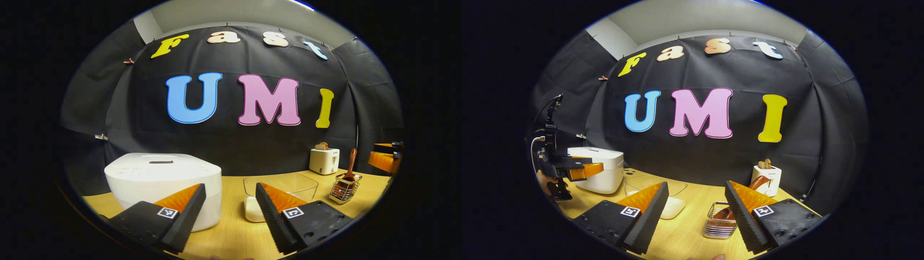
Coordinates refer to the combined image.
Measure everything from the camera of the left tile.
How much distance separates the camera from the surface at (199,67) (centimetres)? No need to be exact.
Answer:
around 57 centimetres
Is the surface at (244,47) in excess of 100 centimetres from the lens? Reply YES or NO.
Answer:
NO
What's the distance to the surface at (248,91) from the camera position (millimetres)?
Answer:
around 567 millimetres
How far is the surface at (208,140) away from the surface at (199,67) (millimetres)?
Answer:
around 498 millimetres
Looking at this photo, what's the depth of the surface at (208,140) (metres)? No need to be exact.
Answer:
around 0.60 metres
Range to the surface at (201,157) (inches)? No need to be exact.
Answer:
around 24 inches
